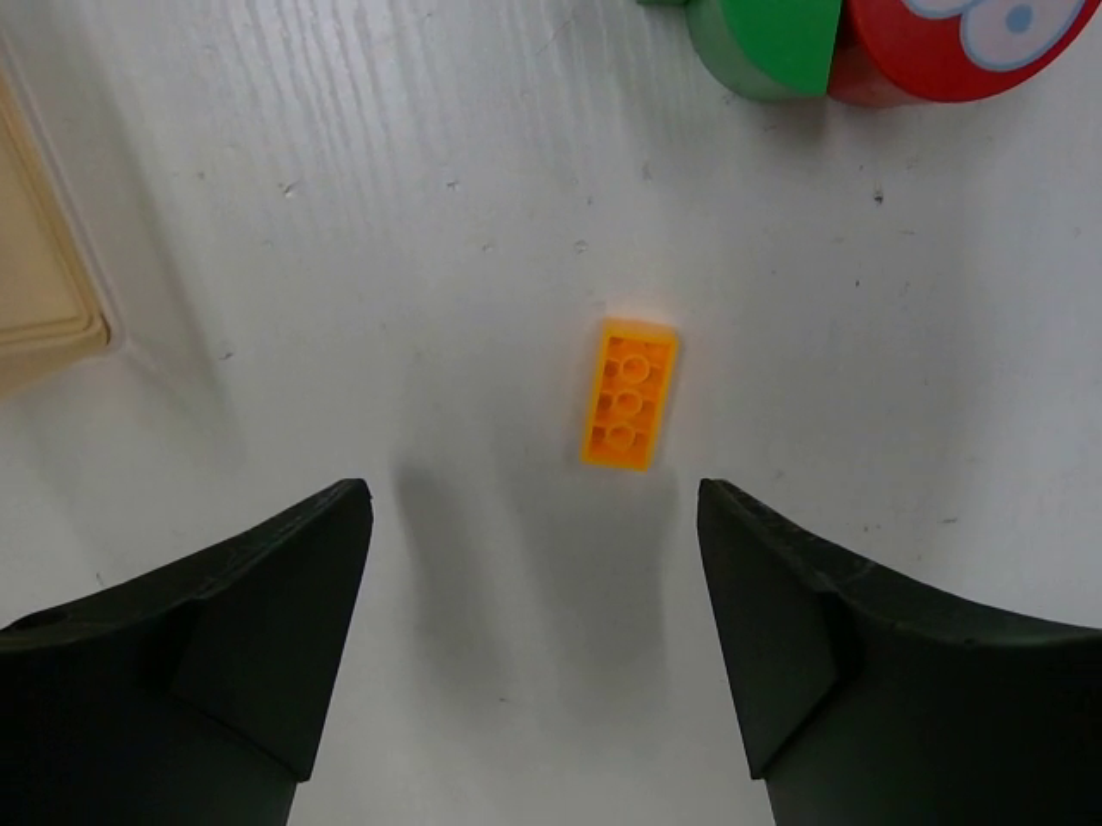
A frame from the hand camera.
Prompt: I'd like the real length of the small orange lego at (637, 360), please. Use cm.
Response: 3.4 centimetres

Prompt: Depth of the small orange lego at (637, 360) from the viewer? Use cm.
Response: 15.1 centimetres

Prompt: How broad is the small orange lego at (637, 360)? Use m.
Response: 0.016 metres

